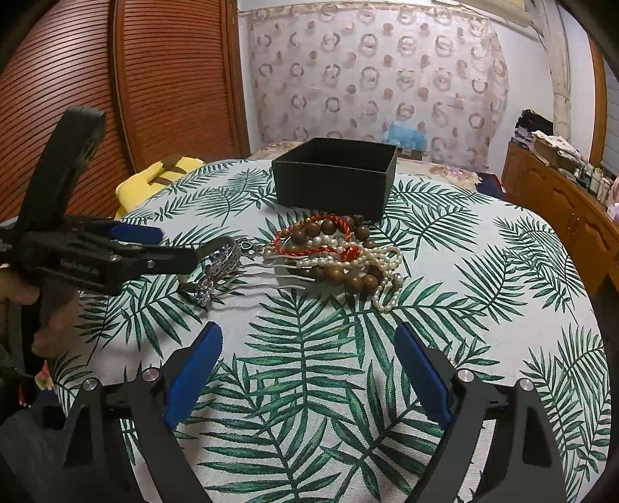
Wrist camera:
which of the point at <477, 239> and the point at <294, 336> does the camera see from farther away Answer: the point at <477, 239>
the hair comb @ <221, 263> or the point at <279, 462> nearer to camera Answer: the point at <279, 462>
Report the depth value at the point at <484, 247>. Answer: 21.0 cm
If I'm looking through this camera, how far away is the point at <138, 147>? Answer: 70.9 cm
